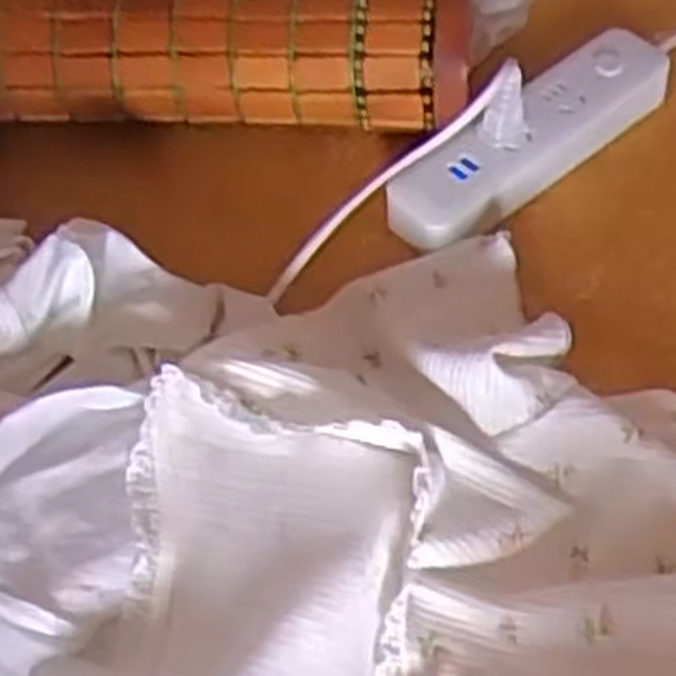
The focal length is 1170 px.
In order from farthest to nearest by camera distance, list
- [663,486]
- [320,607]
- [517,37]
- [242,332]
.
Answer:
[517,37], [242,332], [663,486], [320,607]

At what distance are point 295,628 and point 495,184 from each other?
0.266m

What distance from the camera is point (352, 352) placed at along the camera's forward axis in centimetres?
56.0

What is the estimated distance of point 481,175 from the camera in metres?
0.601

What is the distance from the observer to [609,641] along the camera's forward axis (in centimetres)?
46.1

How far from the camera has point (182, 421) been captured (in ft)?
1.631

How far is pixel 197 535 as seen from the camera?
48.0 centimetres

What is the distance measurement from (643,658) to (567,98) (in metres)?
0.304

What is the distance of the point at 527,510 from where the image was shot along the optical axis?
49.4cm

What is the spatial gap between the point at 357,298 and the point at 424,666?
0.187 meters

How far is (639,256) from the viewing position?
597 millimetres

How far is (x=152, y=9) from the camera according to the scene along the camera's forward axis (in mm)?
625

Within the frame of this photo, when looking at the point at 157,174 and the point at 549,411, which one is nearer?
the point at 549,411

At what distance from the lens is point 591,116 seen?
62.1 centimetres

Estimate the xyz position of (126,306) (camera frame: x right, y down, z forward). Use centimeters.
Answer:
(-9.7, -1.4, 54.1)

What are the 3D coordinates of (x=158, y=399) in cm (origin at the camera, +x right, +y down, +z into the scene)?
(-7.3, 2.5, 48.2)

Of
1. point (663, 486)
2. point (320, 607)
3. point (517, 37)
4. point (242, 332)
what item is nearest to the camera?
point (320, 607)

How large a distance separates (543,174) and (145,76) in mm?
219

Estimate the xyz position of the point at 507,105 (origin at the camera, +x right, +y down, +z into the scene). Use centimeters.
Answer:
(8.6, -11.9, 59.2)

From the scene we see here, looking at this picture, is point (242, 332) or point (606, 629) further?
point (242, 332)

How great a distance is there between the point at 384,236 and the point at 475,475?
0.164 m

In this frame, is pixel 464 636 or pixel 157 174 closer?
pixel 464 636

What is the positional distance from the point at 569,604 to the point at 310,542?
0.352ft
